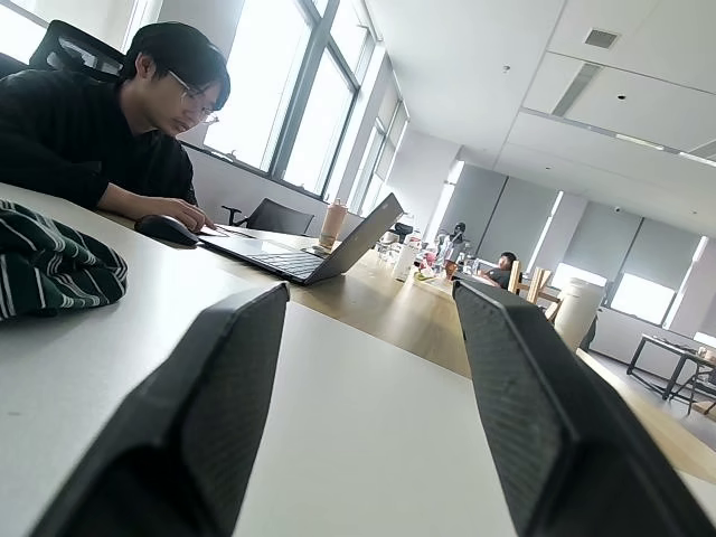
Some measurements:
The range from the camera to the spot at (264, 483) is 7 inches.
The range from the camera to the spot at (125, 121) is 33 inches.
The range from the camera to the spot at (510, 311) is 3 inches.
